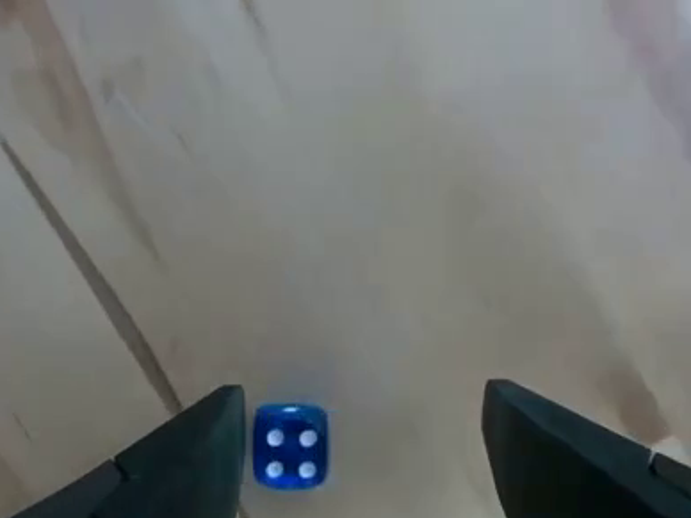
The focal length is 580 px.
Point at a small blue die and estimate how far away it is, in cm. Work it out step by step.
Pixel: (291, 424)
Opposite edges: (290, 404), (290, 488)
Size in the image = 488 - 404 = 84 px
Actual size ≈ 1.5 cm
Distance from the camera = focal length · actual size / size in the image = 580 · 1.5 / 84 = 10.4 cm
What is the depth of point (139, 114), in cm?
11.5
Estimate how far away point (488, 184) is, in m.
0.12
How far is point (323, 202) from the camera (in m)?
0.12
